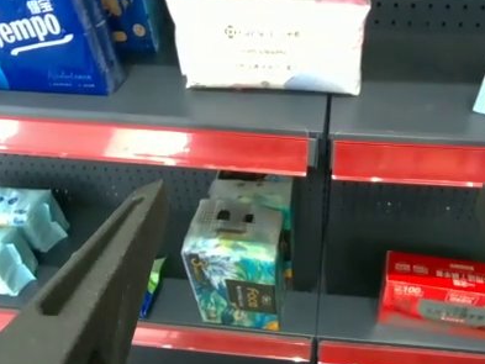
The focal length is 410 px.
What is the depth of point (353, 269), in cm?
76.9
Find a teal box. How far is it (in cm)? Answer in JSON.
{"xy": [230, 247], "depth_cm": 56.5}
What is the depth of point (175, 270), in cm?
75.7
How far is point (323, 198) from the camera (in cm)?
76.0
